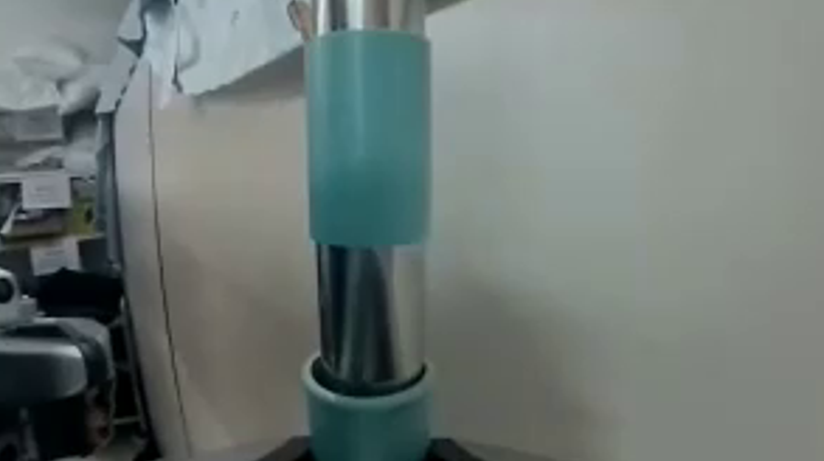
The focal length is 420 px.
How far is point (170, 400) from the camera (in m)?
1.220
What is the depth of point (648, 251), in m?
0.132
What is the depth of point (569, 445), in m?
0.163
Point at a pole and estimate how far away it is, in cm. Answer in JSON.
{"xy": [367, 147], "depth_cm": 9.1}
